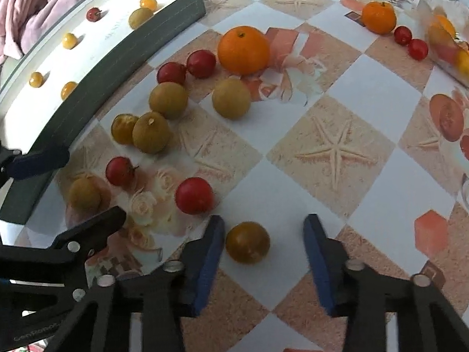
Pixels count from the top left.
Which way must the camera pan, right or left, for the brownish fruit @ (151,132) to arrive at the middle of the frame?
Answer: left
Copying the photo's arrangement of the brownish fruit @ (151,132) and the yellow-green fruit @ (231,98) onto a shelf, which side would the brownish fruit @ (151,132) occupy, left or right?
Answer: left
